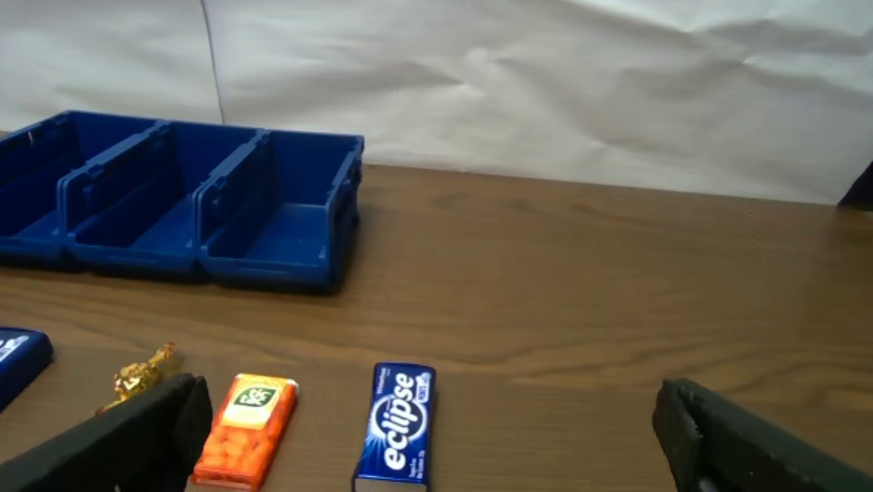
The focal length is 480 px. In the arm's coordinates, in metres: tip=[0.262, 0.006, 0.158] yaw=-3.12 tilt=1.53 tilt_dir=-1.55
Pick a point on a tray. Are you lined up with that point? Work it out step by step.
Tray: pixel (163, 197)
Where the gripper would land if it went straight down: below the image
Error right in the image ~ -0.261 m
Error up in the image ~ 0.337 m
Image right, in the arm's axes = (cos(yaw), sin(yaw)) = (cos(-3.12), sin(-3.12)) = (-1.000, -0.022)
Image up, in the arm's axes = (-sin(yaw), cos(yaw)) = (0.022, -1.000)
Move = error right * image right + error up * image up = -0.261 * (-1.000, -0.022) + 0.337 * (0.022, -1.000) = (0.268, -0.331) m
Goal = tip + move = (0.262, 0.006) + (0.268, -0.331) = (0.530, -0.325) m
Length of the move = sqrt(0.268**2 + (-0.331)**2) = 0.426 m
Lined up (within 0.02 m)? 0.426 >= 0.02, so no
